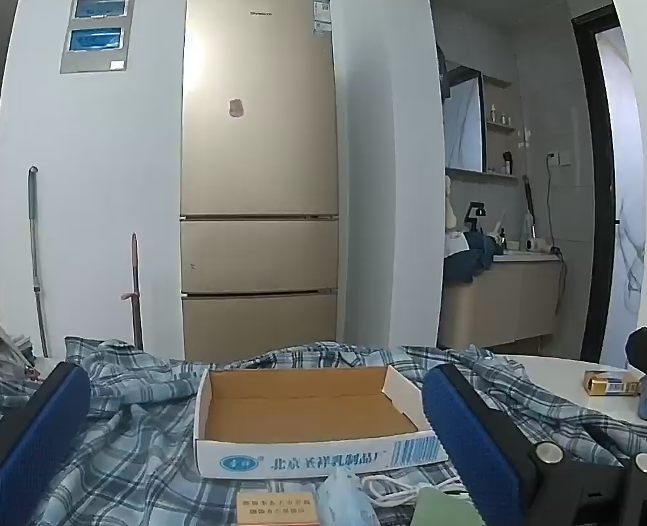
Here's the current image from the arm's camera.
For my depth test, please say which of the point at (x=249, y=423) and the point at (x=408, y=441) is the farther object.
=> the point at (x=249, y=423)
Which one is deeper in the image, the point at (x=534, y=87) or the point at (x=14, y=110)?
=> the point at (x=534, y=87)
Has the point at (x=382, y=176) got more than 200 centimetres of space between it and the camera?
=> no
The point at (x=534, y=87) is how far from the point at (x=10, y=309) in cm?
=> 317 centimetres
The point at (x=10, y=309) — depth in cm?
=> 144 centimetres
